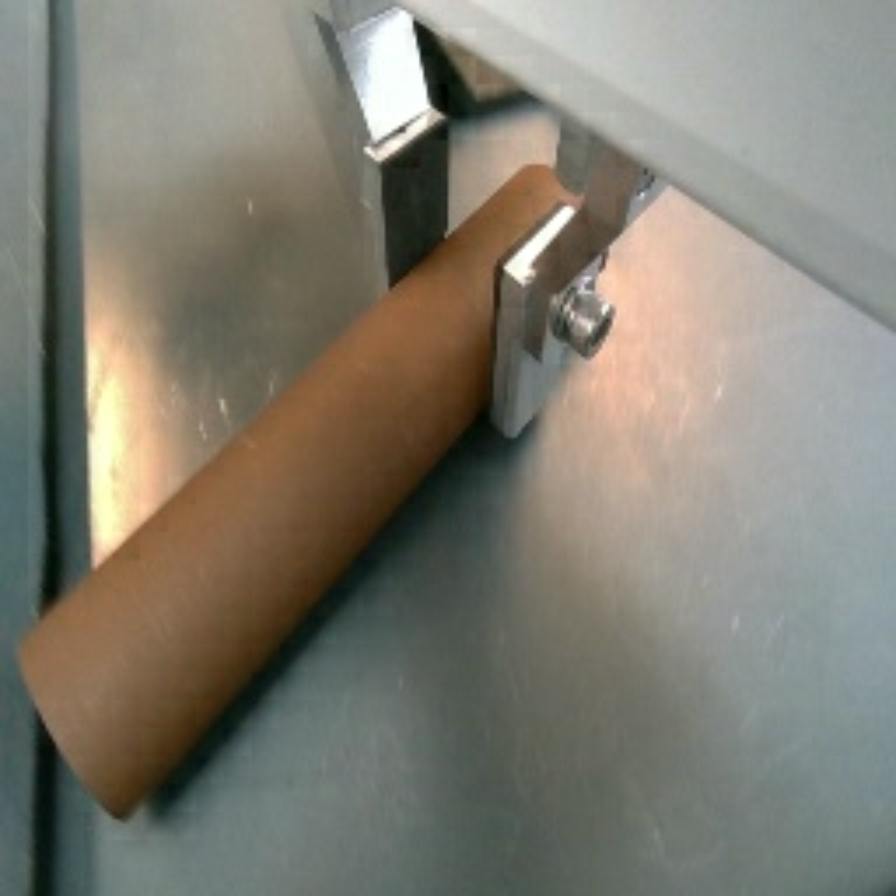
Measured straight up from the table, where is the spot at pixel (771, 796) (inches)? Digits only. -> 0.0
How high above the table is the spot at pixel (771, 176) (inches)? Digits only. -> 3.3
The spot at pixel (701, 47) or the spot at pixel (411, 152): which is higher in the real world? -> spot at pixel (701, 47)
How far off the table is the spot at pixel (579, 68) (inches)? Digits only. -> 3.2
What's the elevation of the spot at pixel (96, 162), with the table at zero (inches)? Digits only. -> 0.0
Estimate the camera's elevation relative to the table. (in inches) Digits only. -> 4.7
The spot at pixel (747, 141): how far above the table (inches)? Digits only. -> 3.3
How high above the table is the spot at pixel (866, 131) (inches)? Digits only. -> 3.5
